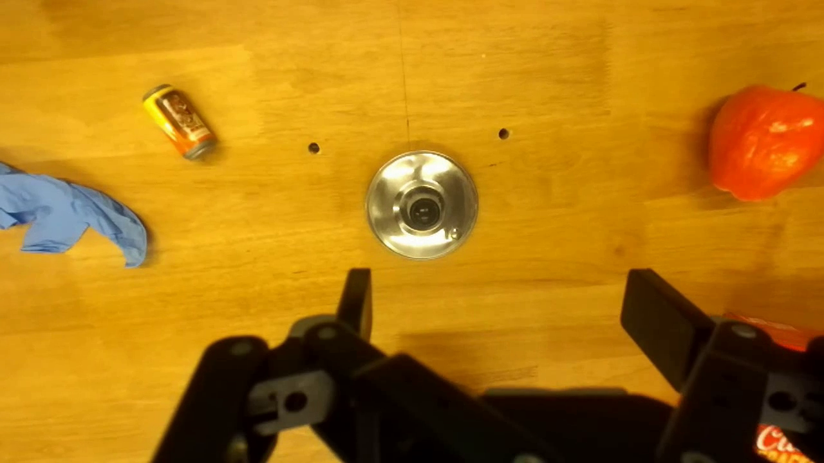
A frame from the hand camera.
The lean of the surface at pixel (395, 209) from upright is 75°.
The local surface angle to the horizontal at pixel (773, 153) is 23°.
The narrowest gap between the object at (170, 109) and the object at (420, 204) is 12.5 cm.
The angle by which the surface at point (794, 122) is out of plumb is 70°.
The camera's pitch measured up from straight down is 15°.
